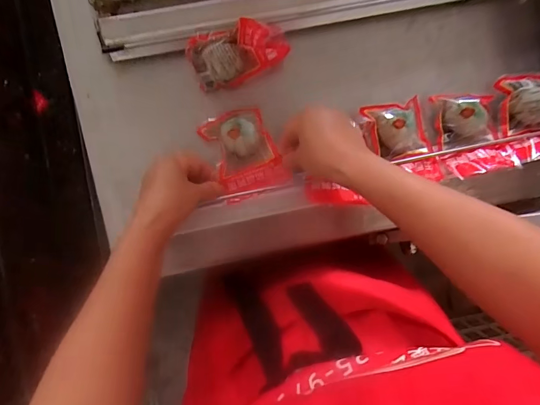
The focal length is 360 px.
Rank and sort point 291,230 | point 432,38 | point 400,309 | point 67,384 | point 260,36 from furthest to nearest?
point 291,230, point 432,38, point 260,36, point 400,309, point 67,384

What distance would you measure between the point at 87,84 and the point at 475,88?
0.515 m

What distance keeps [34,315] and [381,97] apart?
0.584 metres

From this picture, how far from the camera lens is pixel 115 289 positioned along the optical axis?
320mm

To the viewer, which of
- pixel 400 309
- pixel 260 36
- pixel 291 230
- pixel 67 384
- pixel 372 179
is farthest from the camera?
pixel 291 230

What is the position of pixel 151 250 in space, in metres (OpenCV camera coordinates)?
(-0.115, 0.046, 0.352)

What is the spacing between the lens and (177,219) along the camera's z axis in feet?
1.256

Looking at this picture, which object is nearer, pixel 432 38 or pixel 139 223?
pixel 139 223

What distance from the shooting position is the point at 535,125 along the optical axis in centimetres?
48.0

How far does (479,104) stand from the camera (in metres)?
0.466

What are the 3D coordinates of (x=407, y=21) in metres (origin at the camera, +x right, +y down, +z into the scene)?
(0.182, -0.239, 0.483)

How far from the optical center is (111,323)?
31.0cm

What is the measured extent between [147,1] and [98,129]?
0.173 metres

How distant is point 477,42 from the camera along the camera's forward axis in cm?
50.3

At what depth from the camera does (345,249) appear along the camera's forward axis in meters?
0.562

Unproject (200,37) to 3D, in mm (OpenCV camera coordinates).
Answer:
(-83, -196, 432)

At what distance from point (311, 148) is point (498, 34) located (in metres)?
0.352

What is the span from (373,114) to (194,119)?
248 millimetres

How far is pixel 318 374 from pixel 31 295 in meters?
0.471

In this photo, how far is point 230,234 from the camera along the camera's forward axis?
62.9 centimetres

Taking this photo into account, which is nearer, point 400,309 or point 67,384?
point 67,384

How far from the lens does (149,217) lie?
35.3 centimetres

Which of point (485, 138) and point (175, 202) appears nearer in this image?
point (175, 202)
